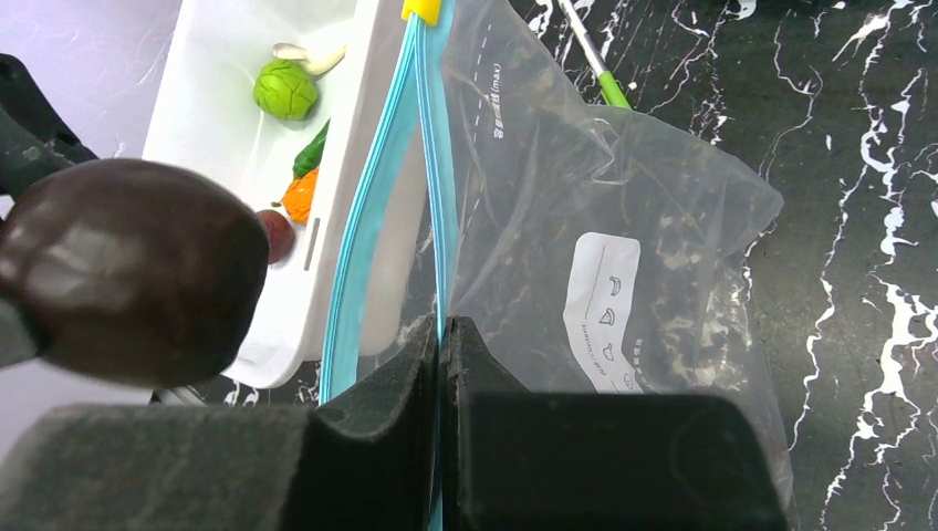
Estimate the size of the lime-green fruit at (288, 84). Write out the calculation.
Actual size ~ 6.5 cm
Edge pixels: (273, 116), (298, 66)
Size in the image = sqrt((298 - 273)**2 + (116 - 66)**2) = 56 px
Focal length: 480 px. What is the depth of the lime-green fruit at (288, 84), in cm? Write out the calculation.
Distance = focal length * actual size / size in the image = 480 * 6.5 / 56 = 55.7 cm
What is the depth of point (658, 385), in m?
0.337
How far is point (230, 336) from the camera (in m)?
0.131
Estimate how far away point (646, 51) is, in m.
0.380
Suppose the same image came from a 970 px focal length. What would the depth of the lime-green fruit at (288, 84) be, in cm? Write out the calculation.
Distance = focal length * actual size / size in the image = 970 * 6.5 / 56 = 112.6 cm
